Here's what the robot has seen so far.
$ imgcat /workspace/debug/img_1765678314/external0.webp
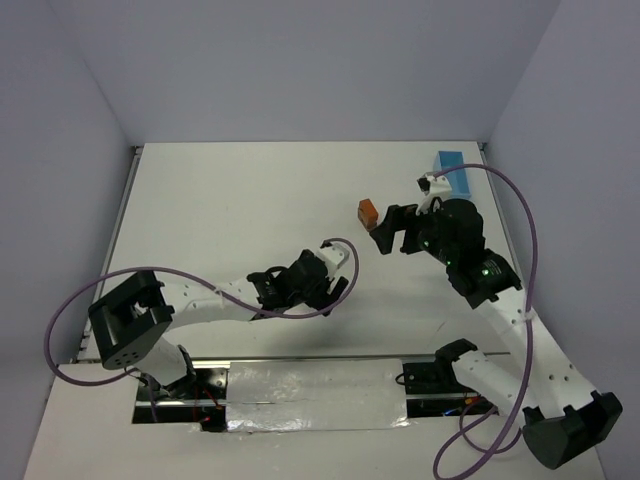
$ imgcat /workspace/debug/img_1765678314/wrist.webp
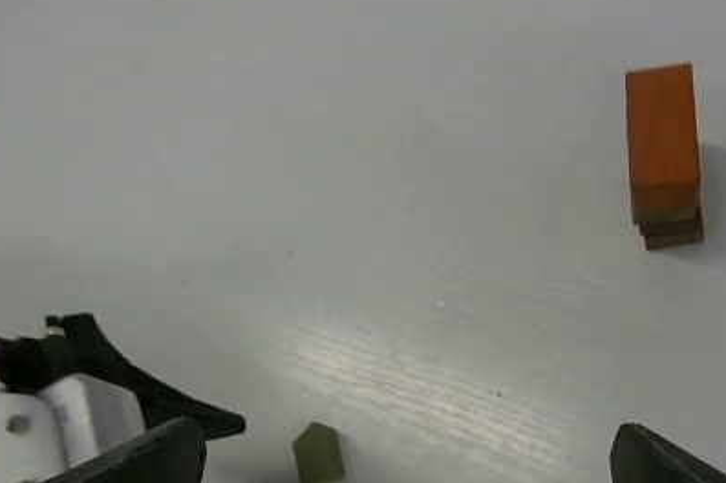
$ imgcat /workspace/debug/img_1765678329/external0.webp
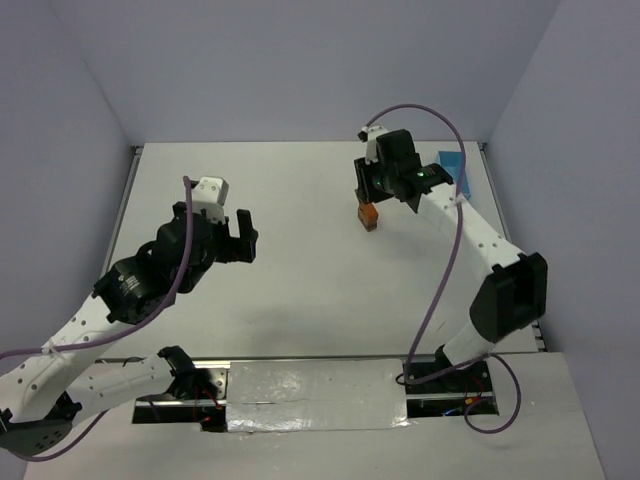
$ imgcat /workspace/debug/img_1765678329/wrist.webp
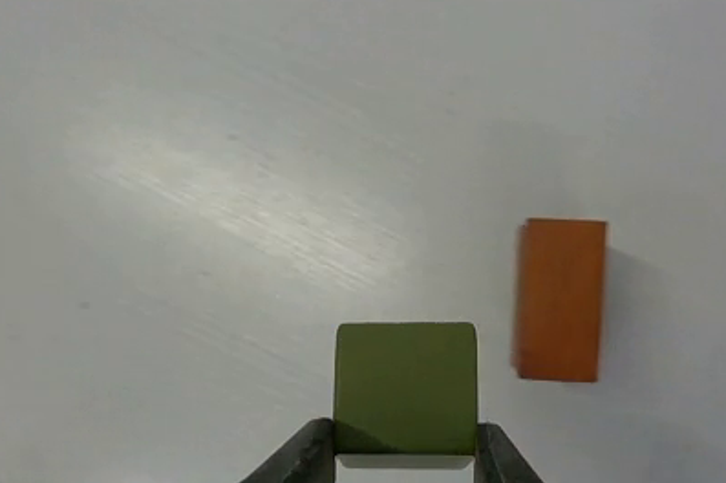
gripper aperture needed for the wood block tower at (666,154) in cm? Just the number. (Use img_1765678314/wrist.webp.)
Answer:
3.0
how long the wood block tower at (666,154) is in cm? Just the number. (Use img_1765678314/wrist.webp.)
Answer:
8.9
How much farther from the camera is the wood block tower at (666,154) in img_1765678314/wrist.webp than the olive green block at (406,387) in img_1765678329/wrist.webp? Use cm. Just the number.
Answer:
16.7
